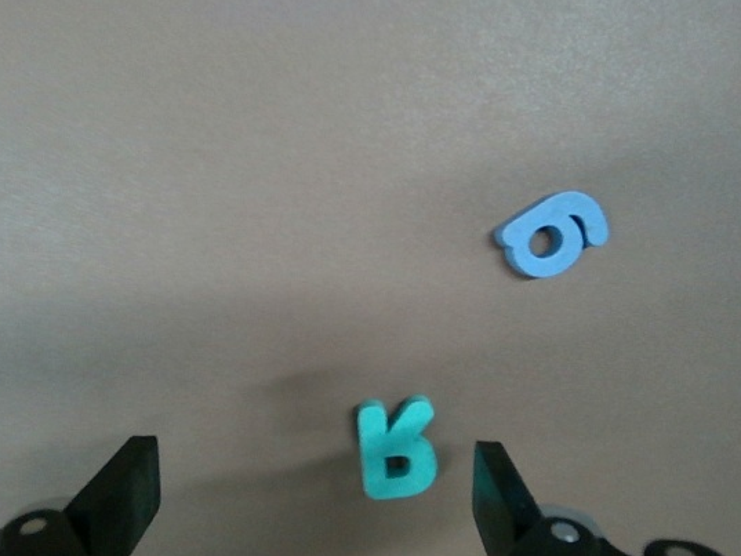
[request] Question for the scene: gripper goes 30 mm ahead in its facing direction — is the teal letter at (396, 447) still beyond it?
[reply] no
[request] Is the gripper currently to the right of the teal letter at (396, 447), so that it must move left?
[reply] no
